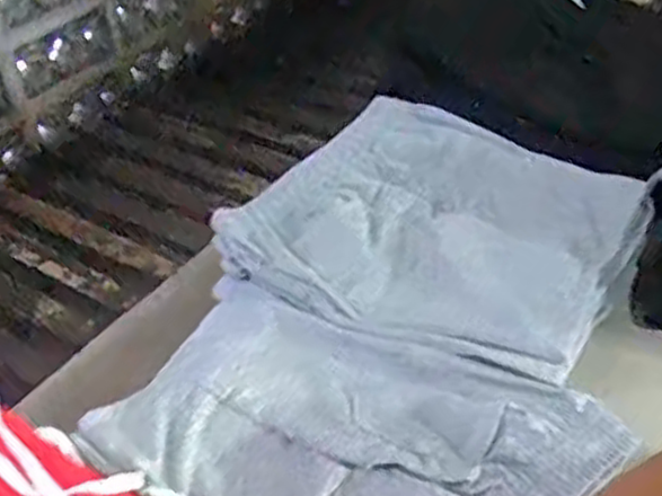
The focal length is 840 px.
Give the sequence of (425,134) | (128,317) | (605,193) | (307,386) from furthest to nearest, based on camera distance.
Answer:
(128,317) → (425,134) → (605,193) → (307,386)

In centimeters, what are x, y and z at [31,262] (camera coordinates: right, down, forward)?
(-85.7, 4.0, 238.6)

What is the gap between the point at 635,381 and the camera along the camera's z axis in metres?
0.805

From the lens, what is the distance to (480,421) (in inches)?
29.41

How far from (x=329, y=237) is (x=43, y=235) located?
5.976ft

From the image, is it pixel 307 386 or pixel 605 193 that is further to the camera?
pixel 605 193

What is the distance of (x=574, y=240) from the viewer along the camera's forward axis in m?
0.876

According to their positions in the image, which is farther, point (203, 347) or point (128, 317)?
point (128, 317)

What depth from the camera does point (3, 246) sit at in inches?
95.15

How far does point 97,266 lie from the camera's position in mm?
2420

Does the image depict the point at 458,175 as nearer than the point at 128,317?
Yes

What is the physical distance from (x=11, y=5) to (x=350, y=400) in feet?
7.660

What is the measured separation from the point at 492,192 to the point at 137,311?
1267 millimetres

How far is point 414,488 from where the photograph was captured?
27.41 inches

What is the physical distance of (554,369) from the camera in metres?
0.758

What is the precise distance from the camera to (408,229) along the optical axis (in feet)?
2.934

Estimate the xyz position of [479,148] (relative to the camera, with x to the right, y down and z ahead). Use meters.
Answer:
(0.171, -0.115, 0.973)

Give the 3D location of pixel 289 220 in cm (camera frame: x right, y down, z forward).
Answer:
(-4.5, -3.0, 91.0)

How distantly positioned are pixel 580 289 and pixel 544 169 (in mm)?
159

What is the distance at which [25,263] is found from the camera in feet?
7.765

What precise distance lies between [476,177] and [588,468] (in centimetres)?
35.4

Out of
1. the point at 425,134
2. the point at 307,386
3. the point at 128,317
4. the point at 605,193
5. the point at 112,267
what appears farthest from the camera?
the point at 112,267

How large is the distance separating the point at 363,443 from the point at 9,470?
293mm
